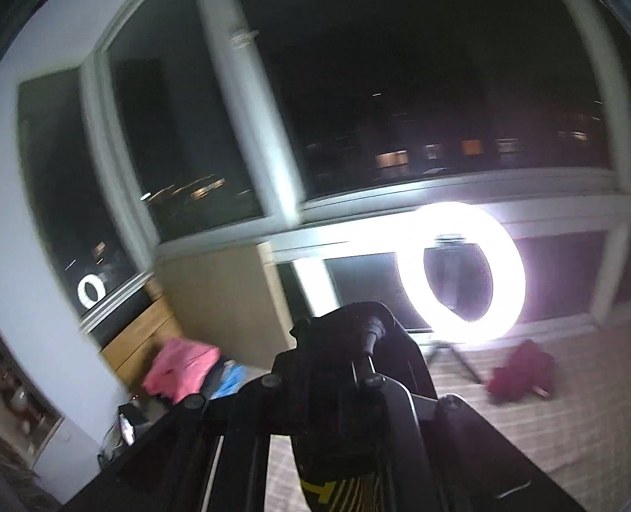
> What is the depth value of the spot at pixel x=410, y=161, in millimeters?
476
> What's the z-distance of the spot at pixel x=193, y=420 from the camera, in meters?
0.062
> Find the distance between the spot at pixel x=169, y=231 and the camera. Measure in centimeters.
80.2
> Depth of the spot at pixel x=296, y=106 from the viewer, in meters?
0.494
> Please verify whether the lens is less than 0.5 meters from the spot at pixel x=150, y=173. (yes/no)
No.
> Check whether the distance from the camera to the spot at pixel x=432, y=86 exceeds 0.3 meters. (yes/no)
Yes.
